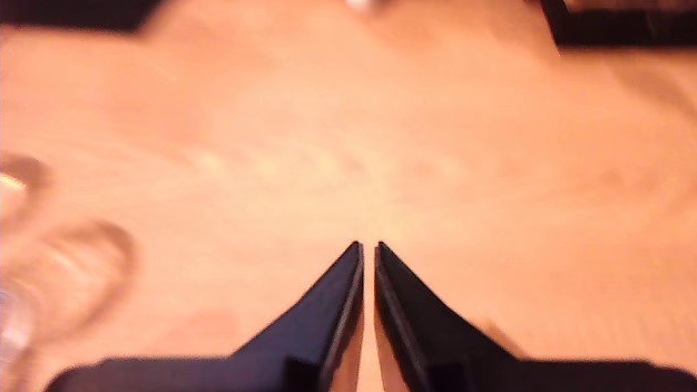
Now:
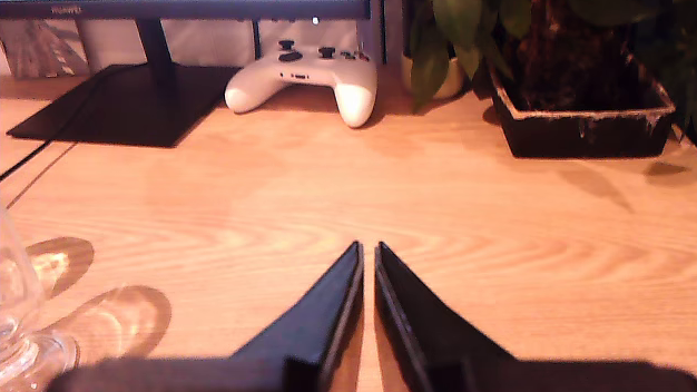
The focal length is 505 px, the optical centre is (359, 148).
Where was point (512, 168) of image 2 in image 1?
[554, 66]
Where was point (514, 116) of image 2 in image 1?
[565, 0]
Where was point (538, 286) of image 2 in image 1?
[581, 230]
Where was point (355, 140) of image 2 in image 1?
[359, 27]
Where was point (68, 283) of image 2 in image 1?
[19, 217]
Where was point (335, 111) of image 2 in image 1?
out of view
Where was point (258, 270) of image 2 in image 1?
[240, 202]
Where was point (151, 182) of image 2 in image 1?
[114, 82]
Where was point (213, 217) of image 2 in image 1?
[186, 131]
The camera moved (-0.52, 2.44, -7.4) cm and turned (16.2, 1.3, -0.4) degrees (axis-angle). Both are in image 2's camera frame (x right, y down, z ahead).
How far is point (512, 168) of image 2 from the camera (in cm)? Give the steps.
In image 1: (554, 66)
Lens distortion: small
Without the rotation = (554, 66) rotated by (-16.2, -1.3, 0.4) degrees = (540, 211)
Disparity in y = 211 - 168 = 43 px
Pixels from centre = 211 - 148 = 63 px
Depth = (focal length * move down - pixels from centre * move ahead) / disparity = (505 * 2.44 - 63 * (-7.4)) / 43 = (1232.2 - (-466.2)) / 43 = 1698.4 / 43 = 39.5 cm
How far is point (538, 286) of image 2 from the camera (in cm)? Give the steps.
In image 1: (581, 230)
Lens distortion: small
Without the rotation = (581, 230) rotated by (-16.2, -1.3, 0.4) degrees = (586, 388)
Disparity in y = 388 - 286 = 102 px
Pixels from centre = 388 - 148 = 240 px
Depth = (focal length * move down - pixels from centre * move ahead) / disparity = (505 * 2.44 - 240 * (-7.4)) / 102 = (1232.2 - (-1776)) / 102 = 3008.2 / 102 = 29.5 cm
